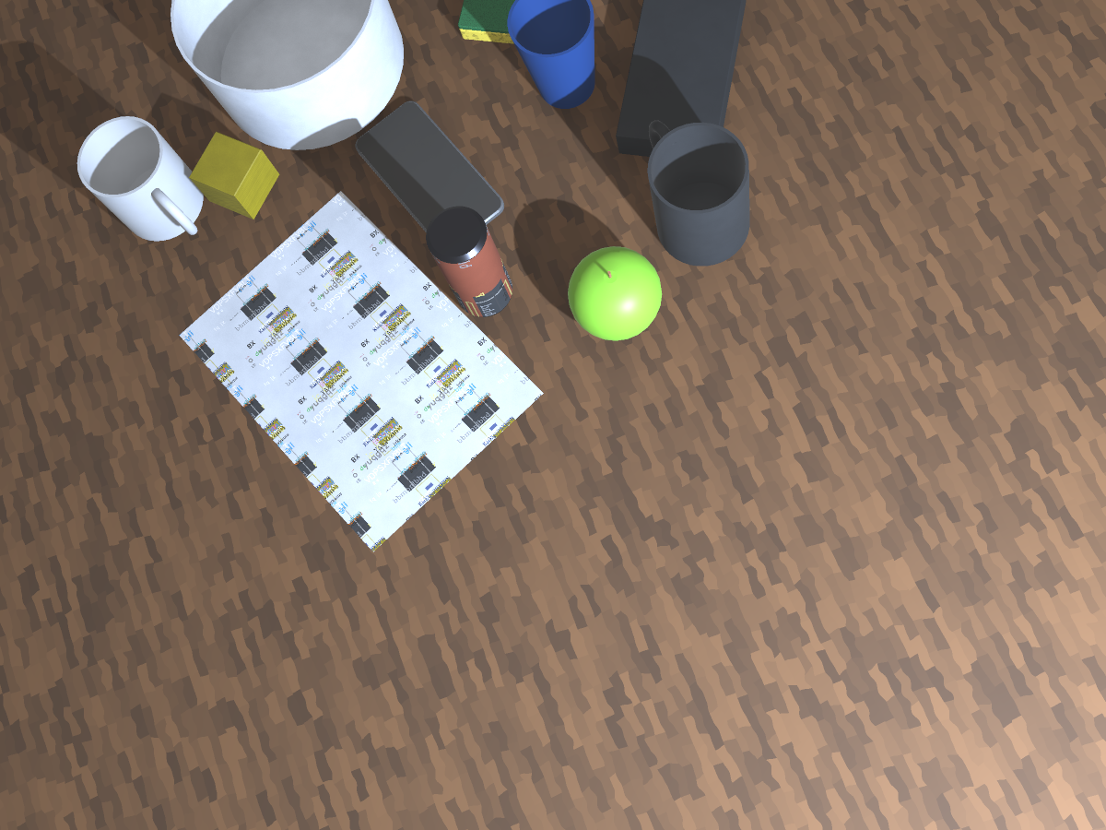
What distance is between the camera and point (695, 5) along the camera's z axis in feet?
4.23

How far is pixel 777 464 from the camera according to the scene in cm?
118.3

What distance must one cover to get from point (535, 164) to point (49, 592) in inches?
23.88

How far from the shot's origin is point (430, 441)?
4.055 ft

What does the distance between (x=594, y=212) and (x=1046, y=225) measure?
0.41 m

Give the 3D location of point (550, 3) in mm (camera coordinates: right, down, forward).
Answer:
(-2, -382, 1254)

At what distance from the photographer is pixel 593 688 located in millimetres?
1149

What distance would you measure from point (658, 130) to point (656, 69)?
11.4 cm

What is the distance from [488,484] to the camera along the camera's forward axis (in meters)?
1.22

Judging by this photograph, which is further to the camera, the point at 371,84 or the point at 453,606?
the point at 371,84

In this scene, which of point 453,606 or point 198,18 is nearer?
point 453,606

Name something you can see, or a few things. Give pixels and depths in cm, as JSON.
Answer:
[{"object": "phone", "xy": [425, 167], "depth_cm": 131.1}, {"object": "cup", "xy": [555, 35], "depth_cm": 129.5}]

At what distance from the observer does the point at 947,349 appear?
1.19 m

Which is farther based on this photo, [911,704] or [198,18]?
[198,18]

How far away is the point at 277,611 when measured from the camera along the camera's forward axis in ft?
3.97

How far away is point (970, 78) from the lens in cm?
126.5

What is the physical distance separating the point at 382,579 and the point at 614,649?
216 mm

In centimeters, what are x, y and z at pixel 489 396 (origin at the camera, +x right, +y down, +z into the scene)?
(-5.8, -1.7, 124.1)
